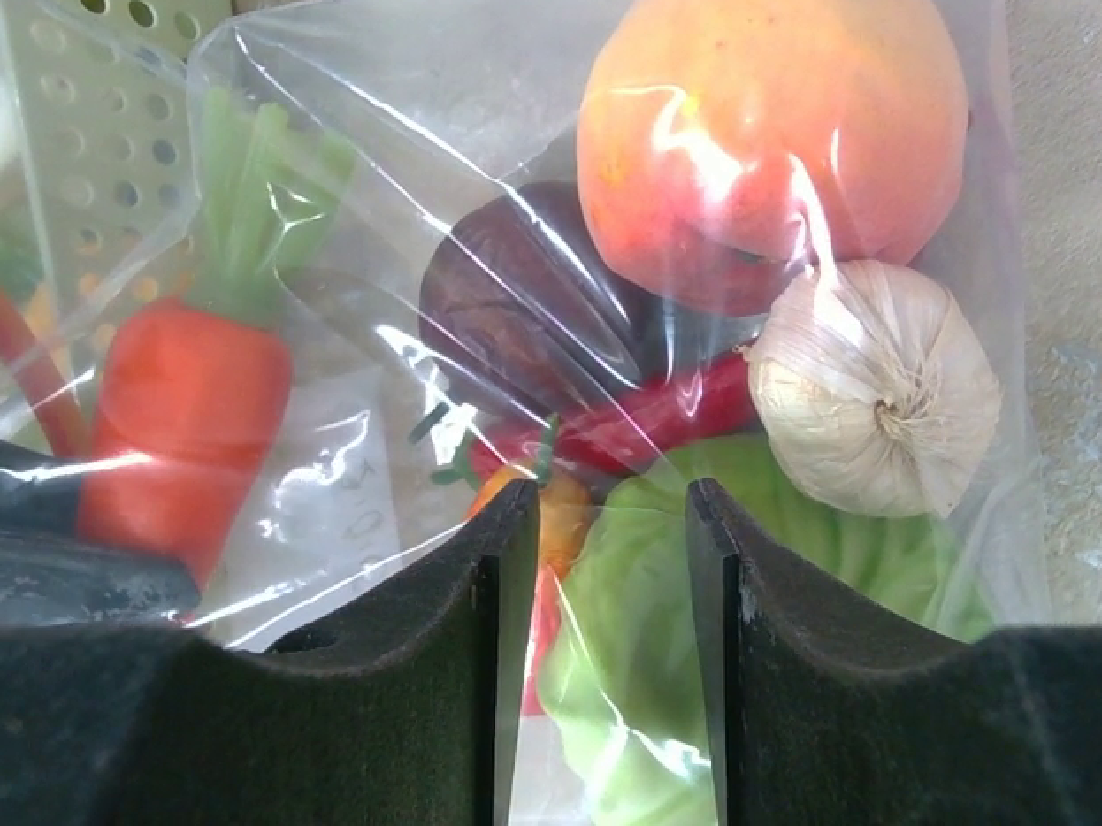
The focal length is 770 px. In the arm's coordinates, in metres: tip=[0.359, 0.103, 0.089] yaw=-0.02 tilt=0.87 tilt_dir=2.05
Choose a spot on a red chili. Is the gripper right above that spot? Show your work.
Red chili: at (685, 409)
Where the gripper would land: (658, 471)
Offset right in the picture ≈ 0.004 m
Offset up in the picture ≈ 0.013 m
Picture right, in the arm's axes = (cos(yaw), sin(yaw)) = (cos(-0.02), sin(-0.02)) = (1.000, -0.020)
Picture up, in the arm's axes = (-sin(yaw), cos(yaw)) = (0.020, 1.000)
Move = offset right × picture right + offset up × picture up = 0.004 × (1.000, -0.020) + 0.013 × (0.020, 1.000) = (0.004, 0.013) m
New position = tip + move = (0.359, 0.103) + (0.004, 0.013) = (0.363, 0.116) m
Distance to move = √(0.004² + 0.013²) = 0.014 m
Lined up (within 0.02 m)? 0.014 < 0.02, so yes
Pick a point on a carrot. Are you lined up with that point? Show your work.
Carrot: at (195, 375)
Where the gripper would land: (658, 471)
Offset right in the picture ≈ -0.111 m
Offset up in the picture ≈ 0.018 m
Picture right, in the arm's axes = (cos(yaw), sin(yaw)) = (cos(-0.02), sin(-0.02)) = (1.000, -0.020)
Picture up, in the arm's axes = (-sin(yaw), cos(yaw)) = (0.020, 1.000)
Move = offset right × picture right + offset up × picture up = -0.111 × (1.000, -0.020) + 0.018 × (0.020, 1.000) = (-0.111, 0.020) m
New position = tip + move = (0.359, 0.103) + (-0.111, 0.020) = (0.248, 0.123) m
Distance to move = √((-0.111)² + 0.020²) = 0.113 m
Lined up (within 0.02 m)? 0.113 ≥ 0.02, so no
